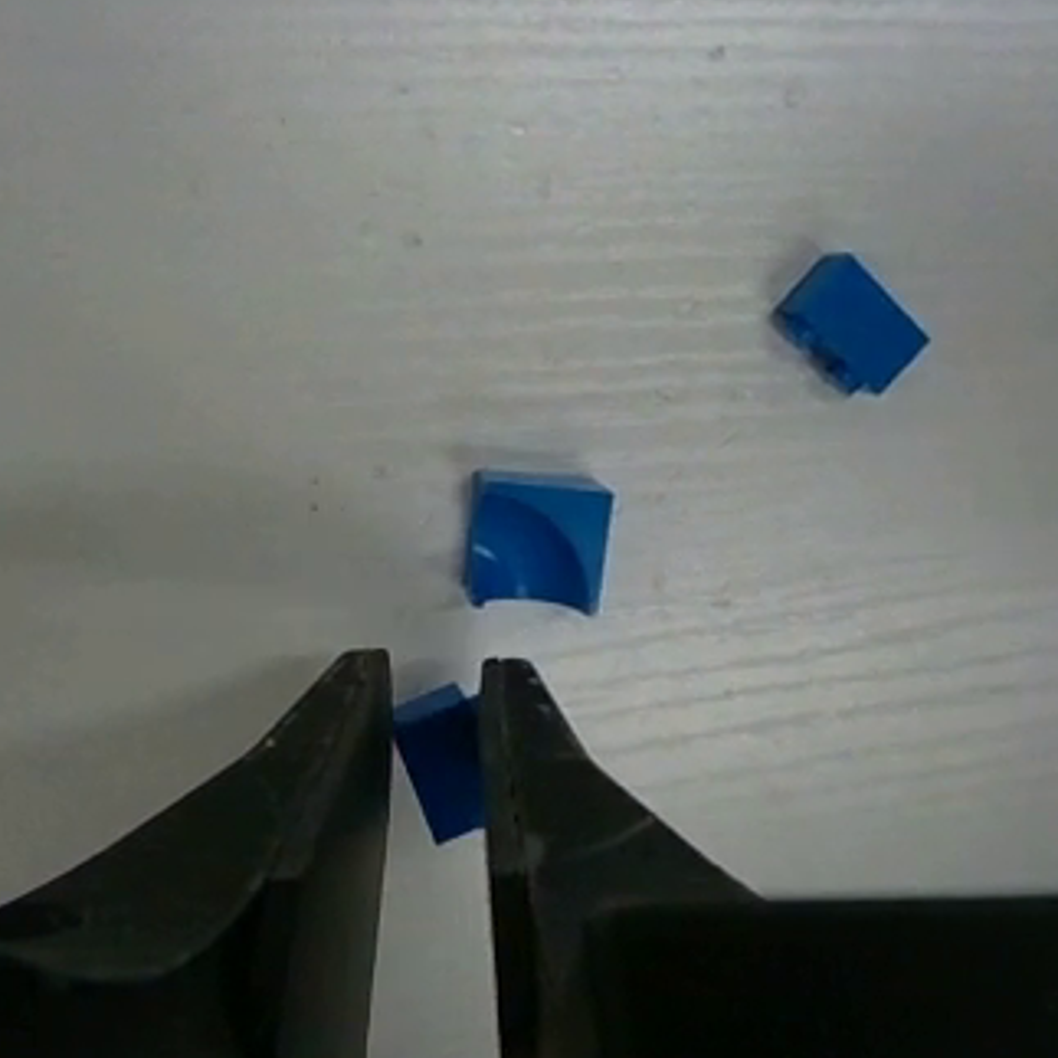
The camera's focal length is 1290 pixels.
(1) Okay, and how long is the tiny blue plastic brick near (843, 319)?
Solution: The estimate for the length of the tiny blue plastic brick near (843, 319) is 1.7cm.
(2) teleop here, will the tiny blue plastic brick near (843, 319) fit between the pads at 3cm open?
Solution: Yep.
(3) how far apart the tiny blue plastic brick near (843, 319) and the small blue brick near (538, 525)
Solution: Going straight from the tiny blue plastic brick near (843, 319) to the small blue brick near (538, 525) covers 4.5cm.
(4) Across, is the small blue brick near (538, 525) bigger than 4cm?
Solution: Nope.
